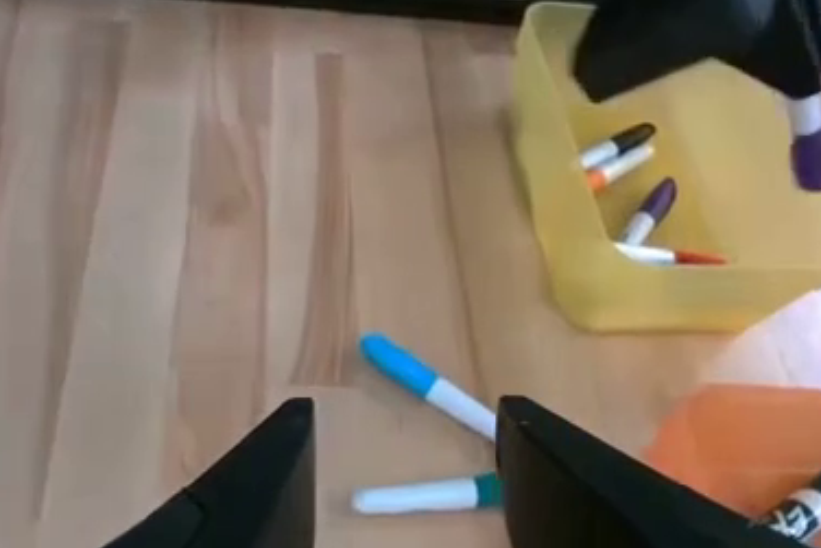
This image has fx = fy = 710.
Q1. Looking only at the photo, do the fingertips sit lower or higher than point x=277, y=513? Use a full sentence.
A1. The fingertips are higher in the photo.

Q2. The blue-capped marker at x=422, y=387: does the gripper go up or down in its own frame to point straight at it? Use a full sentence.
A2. In the gripper's own frame, pointing straight at the blue-capped marker at x=422, y=387 requires the gripper to move down.

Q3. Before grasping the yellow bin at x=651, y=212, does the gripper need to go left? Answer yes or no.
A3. no

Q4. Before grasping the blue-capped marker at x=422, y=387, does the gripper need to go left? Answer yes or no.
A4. no

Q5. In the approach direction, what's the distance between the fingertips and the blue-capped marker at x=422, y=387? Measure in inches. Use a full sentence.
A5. Moving straight along its axis, the tool tip reaches the level of the blue-capped marker at x=422, y=387 after 7.5 inches.

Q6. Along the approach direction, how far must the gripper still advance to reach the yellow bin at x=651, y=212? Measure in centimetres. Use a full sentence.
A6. In the pointing direction, the distance still to close between the jaws and the yellow bin at x=651, y=212 is 29.4 centimetres.

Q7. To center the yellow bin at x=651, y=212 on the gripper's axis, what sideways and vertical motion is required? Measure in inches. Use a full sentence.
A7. Aligning the claw with the yellow bin at x=651, y=212 in the tool frame takes 6.2 inches to the right and 1.2 inches down.

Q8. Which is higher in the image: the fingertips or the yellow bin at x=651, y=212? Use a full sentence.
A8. In the image, the yellow bin at x=651, y=212 appears higher than the fingertips.

